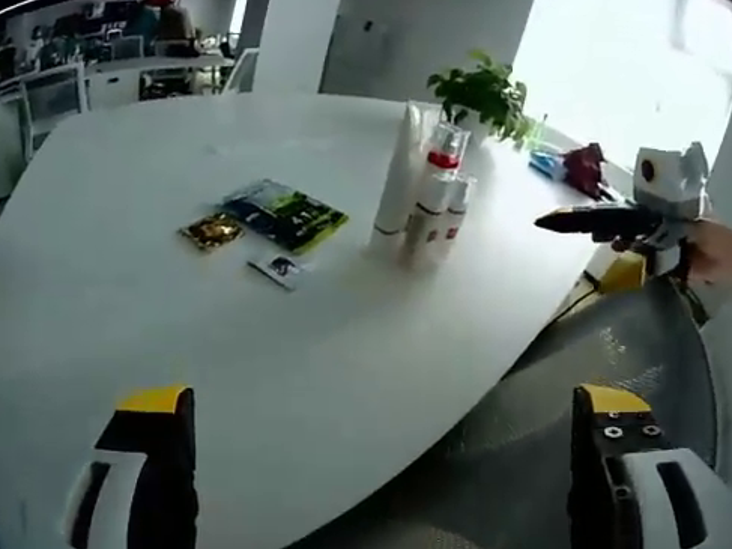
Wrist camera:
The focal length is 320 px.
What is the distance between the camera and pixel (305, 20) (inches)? 87.0 in
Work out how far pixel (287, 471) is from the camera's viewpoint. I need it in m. 0.183 m
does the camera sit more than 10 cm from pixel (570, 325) Yes
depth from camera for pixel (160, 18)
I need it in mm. 2270 mm
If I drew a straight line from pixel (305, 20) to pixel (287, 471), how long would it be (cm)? 322.9 cm
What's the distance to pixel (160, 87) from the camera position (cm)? 282.5 cm
